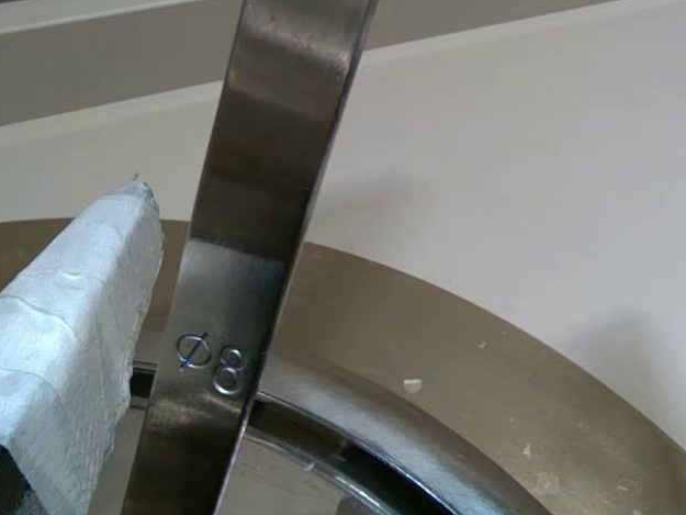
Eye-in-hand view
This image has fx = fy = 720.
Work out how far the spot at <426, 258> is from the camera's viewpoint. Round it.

17 centimeters

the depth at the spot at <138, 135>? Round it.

20 centimeters

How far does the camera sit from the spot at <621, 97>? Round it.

22 centimeters

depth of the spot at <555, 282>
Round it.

17 centimeters

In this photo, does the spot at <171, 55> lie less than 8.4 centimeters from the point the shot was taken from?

Nope

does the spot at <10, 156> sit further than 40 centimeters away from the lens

Nope

